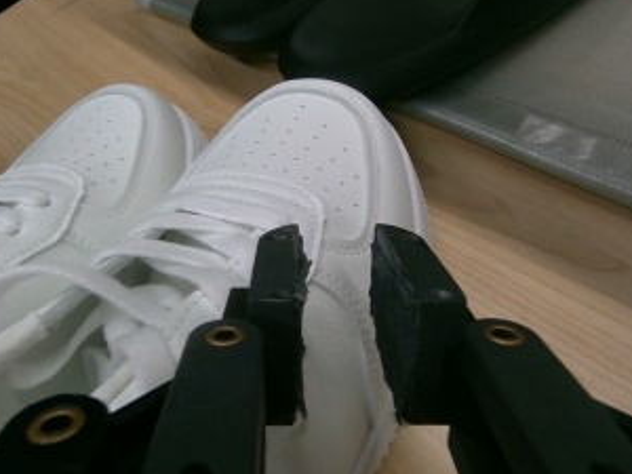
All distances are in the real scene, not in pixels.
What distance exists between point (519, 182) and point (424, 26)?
0.086m

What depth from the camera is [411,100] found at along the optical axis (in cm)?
23.5

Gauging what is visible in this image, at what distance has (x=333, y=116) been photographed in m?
0.170

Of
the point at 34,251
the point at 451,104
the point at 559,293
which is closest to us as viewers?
the point at 34,251

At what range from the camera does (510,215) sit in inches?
7.72

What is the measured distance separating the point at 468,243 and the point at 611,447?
0.147 m

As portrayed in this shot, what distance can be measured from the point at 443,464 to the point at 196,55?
0.291 metres

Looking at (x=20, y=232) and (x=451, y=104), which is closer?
(x=20, y=232)

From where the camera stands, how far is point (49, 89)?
1.122ft

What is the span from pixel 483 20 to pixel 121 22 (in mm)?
296

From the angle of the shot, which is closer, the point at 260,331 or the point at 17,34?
the point at 260,331

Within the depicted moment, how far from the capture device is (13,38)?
405 millimetres

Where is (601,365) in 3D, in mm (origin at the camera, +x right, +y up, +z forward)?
(97, -44, 158)

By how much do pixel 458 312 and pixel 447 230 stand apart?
0.432ft

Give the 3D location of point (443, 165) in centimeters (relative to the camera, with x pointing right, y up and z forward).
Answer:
(6.0, 3.4, 21.9)

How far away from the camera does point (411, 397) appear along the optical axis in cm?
7.5

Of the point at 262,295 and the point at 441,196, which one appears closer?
the point at 262,295

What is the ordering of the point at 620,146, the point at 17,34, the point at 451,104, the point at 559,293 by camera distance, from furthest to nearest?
the point at 17,34, the point at 451,104, the point at 620,146, the point at 559,293

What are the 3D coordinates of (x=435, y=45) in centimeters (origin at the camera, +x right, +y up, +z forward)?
(5.5, 8.8, 21.3)

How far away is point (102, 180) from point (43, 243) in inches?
1.44

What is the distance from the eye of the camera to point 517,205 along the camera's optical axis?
7.81 inches

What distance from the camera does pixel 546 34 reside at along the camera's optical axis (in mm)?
244

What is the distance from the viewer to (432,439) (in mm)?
156
